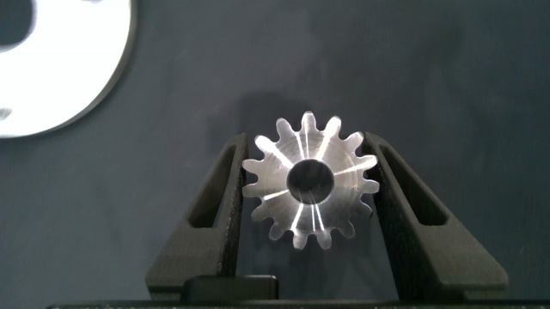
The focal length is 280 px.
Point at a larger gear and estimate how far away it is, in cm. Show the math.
Pixel: (310, 215)
Opposite edges: (308, 111), (312, 233)
Span in the image = sqrt((312 - 308)^2 + (233 - 111)^2) = 122 px
Physical span: about 4.3 cm
Distance from the camera = focal length * physical span / span in the image = 280 * 4.3 / 122 = 9.9 cm
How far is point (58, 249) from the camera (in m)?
0.170
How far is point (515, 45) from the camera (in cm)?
16.4
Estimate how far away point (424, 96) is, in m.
0.166
